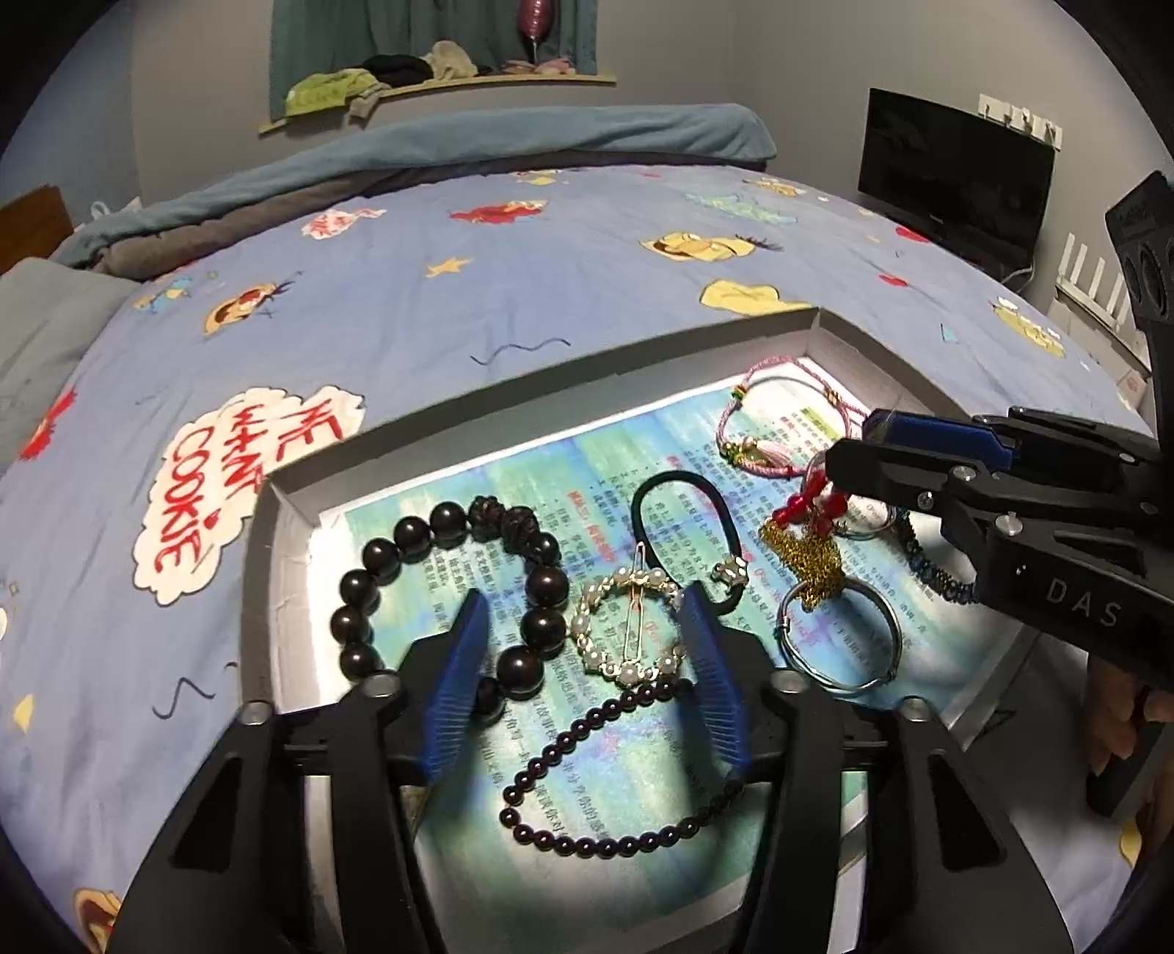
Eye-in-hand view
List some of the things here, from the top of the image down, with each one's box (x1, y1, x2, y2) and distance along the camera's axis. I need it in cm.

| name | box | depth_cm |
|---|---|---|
| blue blanket | [53, 104, 776, 266] | 82.0 |
| gray shallow box | [240, 309, 1035, 952] | 11.3 |
| pink braided bracelet | [715, 356, 867, 479] | 18.6 |
| black hair tie | [630, 470, 748, 616] | 14.9 |
| black bead bracelet | [330, 496, 569, 723] | 12.0 |
| black bead bracelet | [894, 509, 974, 605] | 13.4 |
| silver bangle | [775, 577, 903, 696] | 12.9 |

